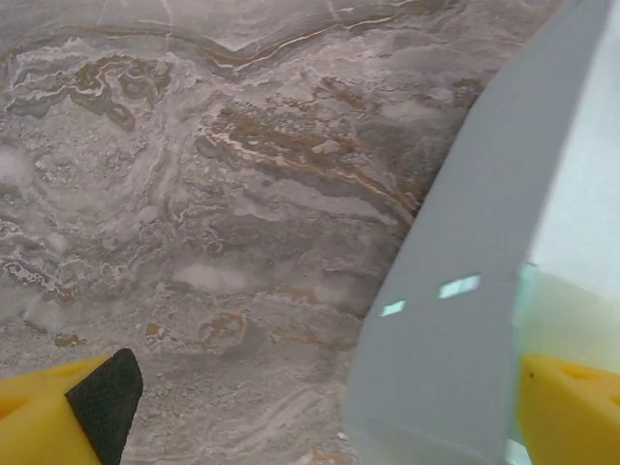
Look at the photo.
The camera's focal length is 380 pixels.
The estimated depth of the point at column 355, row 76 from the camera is 0.241 metres.
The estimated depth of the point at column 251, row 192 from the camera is 0.200 metres.
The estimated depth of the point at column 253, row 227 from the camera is 0.193 metres.
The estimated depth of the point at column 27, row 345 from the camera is 0.156 metres.
